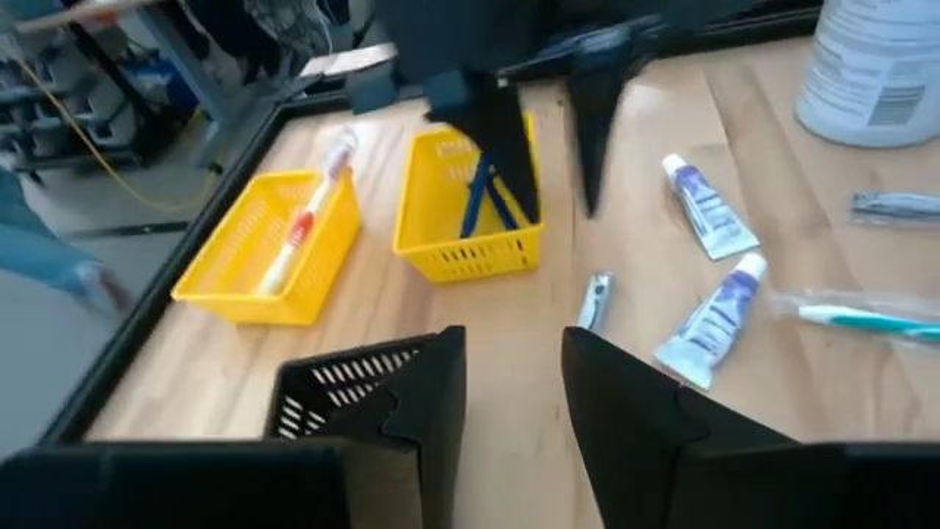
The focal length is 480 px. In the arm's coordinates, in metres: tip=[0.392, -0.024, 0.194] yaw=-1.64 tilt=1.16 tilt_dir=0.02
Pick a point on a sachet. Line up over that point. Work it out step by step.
Sachet: pixel (591, 299)
Going straight down, the gripper lands: below the image
Error right in the image ≈ 0.037 m
Error up in the image ≈ 0.163 m
Image right, in the arm's axes = (cos(yaw), sin(yaw)) = (cos(-1.64), sin(-1.64)) = (-0.069, -0.998)
Image up, in the arm's axes = (-sin(yaw), cos(yaw)) = (0.998, -0.069)
Move = error right · image right + error up · image up = 0.037 · (-0.069, -0.998) + 0.163 · (0.998, -0.069) = (0.160, -0.048) m
Target = tip + move = (0.392, -0.024) + (0.160, -0.048) = (0.552, -0.072) m
Distance to move = √(0.160² + (-0.048)²) = 0.167 m
Lined up before the move (within 0.02 m)? 0.167 ≥ 0.02, so no
